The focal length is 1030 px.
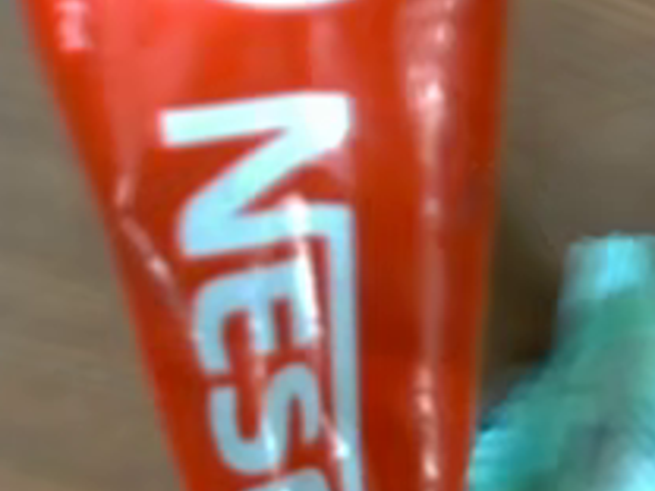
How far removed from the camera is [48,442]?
0.210m

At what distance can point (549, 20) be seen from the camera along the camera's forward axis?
21.3 cm

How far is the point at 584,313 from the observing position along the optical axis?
20.6 cm

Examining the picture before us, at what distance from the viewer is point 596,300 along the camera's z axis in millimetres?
204

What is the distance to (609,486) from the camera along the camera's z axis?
19.9cm

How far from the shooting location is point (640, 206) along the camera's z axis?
223 mm

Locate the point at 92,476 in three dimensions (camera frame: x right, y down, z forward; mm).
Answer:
(-49, 48, 212)

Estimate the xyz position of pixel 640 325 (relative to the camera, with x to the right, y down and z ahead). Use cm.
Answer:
(6.3, 1.6, 20.1)

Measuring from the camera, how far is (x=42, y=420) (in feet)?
0.686

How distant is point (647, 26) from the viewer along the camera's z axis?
217 millimetres

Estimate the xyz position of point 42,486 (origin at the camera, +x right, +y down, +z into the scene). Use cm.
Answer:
(-5.9, 5.0, 21.1)

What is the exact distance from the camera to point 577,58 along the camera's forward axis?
0.216 meters
